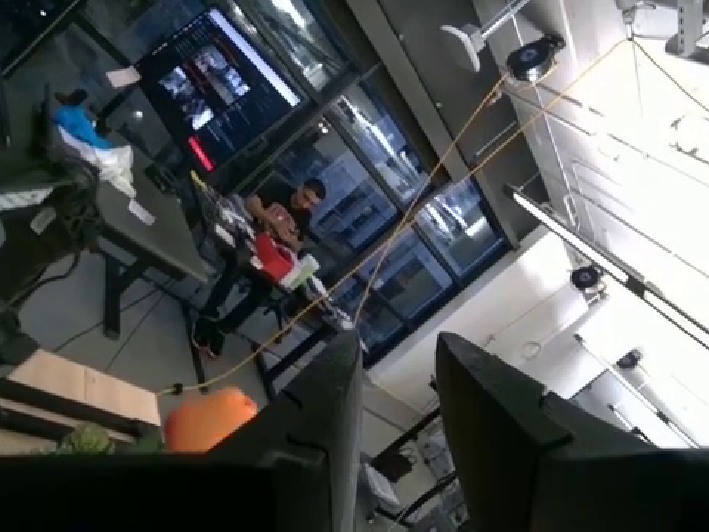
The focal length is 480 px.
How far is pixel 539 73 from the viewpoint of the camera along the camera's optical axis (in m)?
3.216

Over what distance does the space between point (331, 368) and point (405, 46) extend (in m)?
3.753

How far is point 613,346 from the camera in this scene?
15.693 feet

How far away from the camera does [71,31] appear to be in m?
3.022

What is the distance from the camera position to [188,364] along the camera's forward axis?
112.16 inches

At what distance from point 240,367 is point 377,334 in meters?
1.826

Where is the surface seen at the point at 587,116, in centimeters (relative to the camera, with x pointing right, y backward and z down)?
(163.6, -332.0, -105.4)

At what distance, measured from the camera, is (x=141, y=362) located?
8.131ft

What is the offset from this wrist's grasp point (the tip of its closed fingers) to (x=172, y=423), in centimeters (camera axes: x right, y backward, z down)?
(-10.4, -13.2, 6.1)

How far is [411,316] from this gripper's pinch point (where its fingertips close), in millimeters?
4829

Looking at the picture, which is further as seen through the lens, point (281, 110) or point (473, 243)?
point (473, 243)

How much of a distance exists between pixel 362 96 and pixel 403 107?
335 mm

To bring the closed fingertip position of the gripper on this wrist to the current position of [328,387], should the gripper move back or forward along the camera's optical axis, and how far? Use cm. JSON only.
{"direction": "back", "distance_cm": 3.3}

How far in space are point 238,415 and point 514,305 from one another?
4973 millimetres

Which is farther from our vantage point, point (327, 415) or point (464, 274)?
point (464, 274)

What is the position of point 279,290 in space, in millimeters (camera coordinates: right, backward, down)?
(-426, -2762, 140)

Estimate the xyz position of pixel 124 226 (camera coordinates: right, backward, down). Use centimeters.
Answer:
(-54.2, -113.4, -9.3)

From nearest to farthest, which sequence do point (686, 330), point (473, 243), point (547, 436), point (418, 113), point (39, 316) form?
point (547, 436)
point (39, 316)
point (686, 330)
point (418, 113)
point (473, 243)

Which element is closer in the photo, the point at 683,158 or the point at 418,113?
the point at 683,158

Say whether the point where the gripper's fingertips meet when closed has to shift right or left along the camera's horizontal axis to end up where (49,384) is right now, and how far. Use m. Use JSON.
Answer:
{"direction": "left", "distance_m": 0.522}

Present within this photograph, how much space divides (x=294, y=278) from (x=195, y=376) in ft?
2.686

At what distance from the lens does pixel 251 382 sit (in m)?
3.334

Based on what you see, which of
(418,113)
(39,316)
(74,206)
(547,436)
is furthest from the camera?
(418,113)

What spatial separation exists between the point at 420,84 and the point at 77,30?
2.331 meters

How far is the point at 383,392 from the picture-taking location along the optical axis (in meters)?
5.208

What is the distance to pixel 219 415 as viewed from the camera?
0.242 metres

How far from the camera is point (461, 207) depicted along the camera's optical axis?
14.782ft
